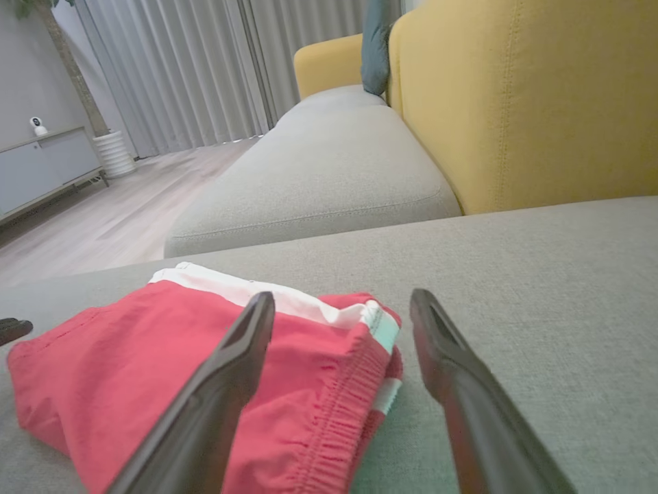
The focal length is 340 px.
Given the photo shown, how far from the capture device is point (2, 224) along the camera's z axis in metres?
2.335

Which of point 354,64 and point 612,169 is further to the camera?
point 354,64

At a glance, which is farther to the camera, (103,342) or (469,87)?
(469,87)

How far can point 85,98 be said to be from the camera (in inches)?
119.08

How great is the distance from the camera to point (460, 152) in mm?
596

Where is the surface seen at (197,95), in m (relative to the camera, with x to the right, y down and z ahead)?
(-1.350, -1.557, 3.614)

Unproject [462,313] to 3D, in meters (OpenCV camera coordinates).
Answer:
(0.094, 0.047, 0.233)

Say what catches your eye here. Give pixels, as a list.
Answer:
- garment (187, 370)

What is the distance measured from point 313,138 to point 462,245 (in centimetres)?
75.8

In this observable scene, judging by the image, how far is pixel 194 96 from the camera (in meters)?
3.621

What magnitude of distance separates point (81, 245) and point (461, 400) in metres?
2.102

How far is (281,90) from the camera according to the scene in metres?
3.564

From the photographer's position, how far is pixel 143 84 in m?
3.587

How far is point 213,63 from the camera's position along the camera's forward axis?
3.470m

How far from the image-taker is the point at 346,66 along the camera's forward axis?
2536mm

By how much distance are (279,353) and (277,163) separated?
687 mm

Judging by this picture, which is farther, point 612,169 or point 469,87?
point 469,87

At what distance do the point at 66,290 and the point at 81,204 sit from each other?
2.664 m
